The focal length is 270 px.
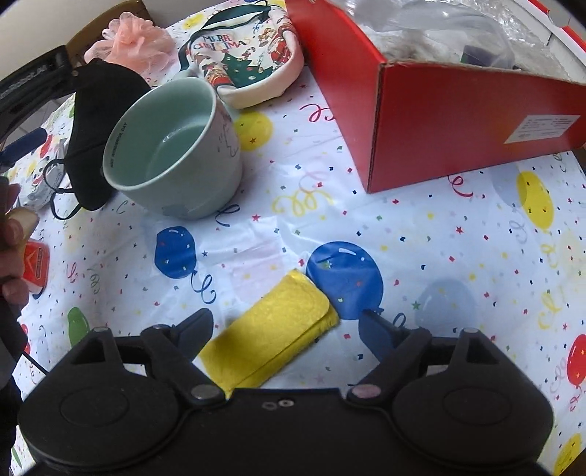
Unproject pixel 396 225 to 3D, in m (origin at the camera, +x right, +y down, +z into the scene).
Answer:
(0.072, -0.017, 0.173)

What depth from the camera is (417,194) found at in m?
0.175

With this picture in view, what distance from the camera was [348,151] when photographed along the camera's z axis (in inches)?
7.63

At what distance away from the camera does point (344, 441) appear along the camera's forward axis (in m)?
0.042

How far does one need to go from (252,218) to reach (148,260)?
0.310 ft

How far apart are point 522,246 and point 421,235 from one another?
88 millimetres

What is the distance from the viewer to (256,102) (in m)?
0.206

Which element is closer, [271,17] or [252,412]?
[252,412]

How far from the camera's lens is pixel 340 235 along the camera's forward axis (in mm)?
178

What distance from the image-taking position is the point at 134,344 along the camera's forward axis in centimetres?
7.8

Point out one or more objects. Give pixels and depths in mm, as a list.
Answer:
- counter (440, 256): 160 mm
- folded yellow cloth (270, 340): 152 mm

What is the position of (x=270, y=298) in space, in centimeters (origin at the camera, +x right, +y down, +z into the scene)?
(-1.1, 2.9, 16.1)

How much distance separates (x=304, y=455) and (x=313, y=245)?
0.147 meters

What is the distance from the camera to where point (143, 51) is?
9.35 inches

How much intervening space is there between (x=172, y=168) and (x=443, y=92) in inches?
5.18

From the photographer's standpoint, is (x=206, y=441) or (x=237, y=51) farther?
(x=237, y=51)

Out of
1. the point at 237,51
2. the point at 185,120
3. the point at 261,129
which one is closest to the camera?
the point at 185,120

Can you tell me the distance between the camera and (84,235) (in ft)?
0.754
